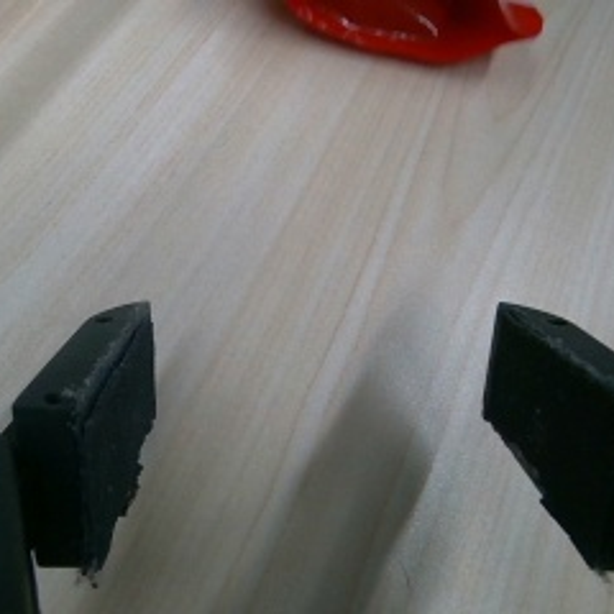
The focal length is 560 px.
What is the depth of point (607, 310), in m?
0.141
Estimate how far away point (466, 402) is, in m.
0.126
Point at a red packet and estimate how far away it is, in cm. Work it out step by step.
Position in the image: (425, 31)
Edges: (318, 31), (538, 31)
Apparent size = 538 - 318 = 220 px
Actual size ≈ 6.0 cm
Depth = focal length · actual size / apparent size = 560 · 6.0 / 220 = 15.3 cm
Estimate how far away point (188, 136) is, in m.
0.138
